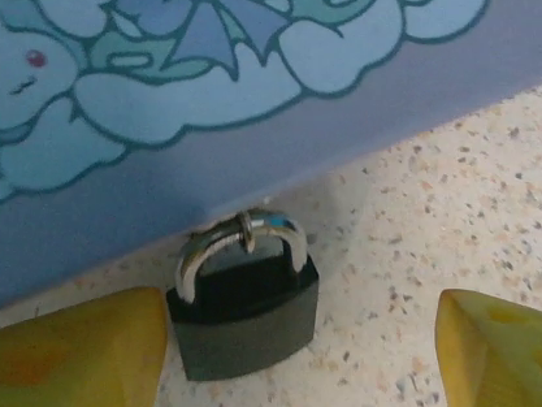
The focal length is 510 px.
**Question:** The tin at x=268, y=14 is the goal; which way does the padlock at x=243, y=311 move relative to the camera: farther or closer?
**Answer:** closer

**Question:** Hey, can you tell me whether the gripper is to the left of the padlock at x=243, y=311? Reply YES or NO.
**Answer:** NO.

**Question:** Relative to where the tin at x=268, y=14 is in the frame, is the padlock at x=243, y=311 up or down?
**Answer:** down

